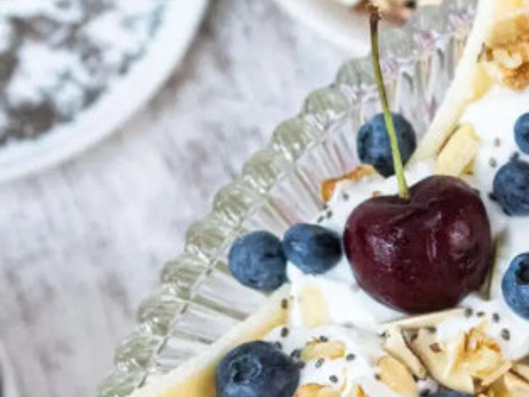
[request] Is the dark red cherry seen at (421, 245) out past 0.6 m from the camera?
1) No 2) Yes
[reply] 1
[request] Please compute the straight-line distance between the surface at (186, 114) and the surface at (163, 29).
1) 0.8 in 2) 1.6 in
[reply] 1
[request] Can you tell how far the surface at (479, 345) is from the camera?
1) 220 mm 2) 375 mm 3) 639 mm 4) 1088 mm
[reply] 2
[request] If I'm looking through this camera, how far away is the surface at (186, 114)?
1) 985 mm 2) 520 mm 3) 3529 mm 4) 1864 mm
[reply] 2
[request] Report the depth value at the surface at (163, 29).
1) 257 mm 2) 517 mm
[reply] 2
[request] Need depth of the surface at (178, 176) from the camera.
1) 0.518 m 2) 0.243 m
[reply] 1
